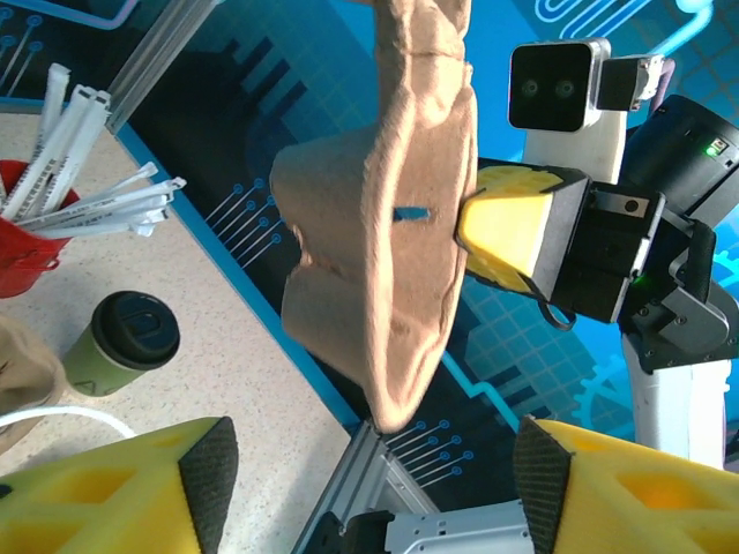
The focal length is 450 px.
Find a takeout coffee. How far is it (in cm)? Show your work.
Pixel: (121, 347)
Edge pixels: (98, 304), (138, 377)
Span in pixels = sqrt((138 - 98)^2 + (377 - 304)^2) = 83 px
Physical span: about 8.2 cm
Distance = focal length * physical span / span in pixels = 450 * 8.2 / 83 = 44.5 cm
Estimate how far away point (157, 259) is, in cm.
67.9
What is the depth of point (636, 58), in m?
0.206
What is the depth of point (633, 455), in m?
0.072
